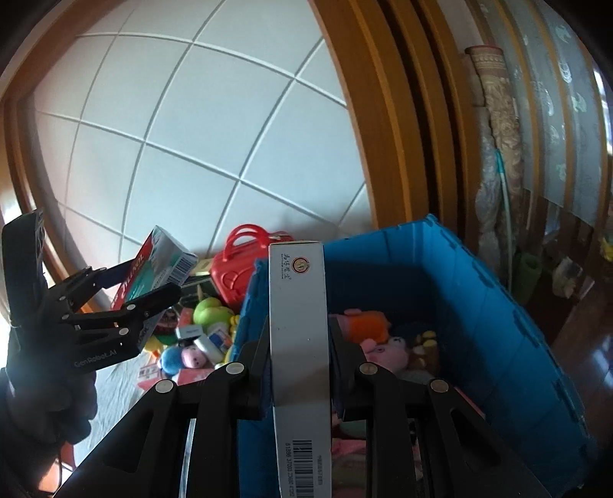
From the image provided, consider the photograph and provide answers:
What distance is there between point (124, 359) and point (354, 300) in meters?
0.521

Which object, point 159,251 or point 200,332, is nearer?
point 159,251

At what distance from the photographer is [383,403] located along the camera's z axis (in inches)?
2.46

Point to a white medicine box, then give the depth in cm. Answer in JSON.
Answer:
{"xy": [299, 345], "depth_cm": 9.8}

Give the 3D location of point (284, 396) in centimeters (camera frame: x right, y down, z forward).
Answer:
(-0.8, 5.9, 9.2)

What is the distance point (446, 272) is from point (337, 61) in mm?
679

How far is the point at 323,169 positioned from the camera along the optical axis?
81.9 centimetres

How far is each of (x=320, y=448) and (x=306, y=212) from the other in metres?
0.856

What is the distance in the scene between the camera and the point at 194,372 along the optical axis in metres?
0.591

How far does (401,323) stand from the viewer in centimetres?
60.4

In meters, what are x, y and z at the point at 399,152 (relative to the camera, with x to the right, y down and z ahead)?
(0.324, -0.367, 0.682)

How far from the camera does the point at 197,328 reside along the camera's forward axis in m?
0.650

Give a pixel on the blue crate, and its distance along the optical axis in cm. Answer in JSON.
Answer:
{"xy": [479, 299], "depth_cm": 29.4}

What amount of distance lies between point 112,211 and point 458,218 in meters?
1.491

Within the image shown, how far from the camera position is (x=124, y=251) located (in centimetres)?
87.1

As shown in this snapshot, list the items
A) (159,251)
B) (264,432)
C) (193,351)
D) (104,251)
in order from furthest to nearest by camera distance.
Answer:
(104,251) → (193,351) → (264,432) → (159,251)

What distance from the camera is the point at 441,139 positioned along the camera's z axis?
636 mm

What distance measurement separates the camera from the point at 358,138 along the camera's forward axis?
682 millimetres

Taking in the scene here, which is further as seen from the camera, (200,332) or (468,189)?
(468,189)
